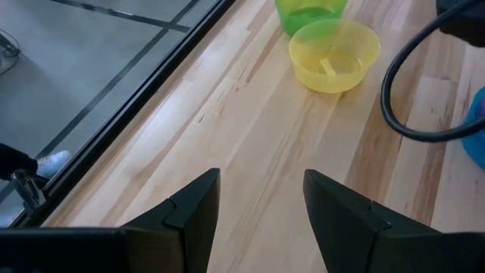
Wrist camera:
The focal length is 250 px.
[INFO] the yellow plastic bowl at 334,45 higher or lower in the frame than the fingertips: higher
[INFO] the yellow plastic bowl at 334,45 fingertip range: 13.4 inches
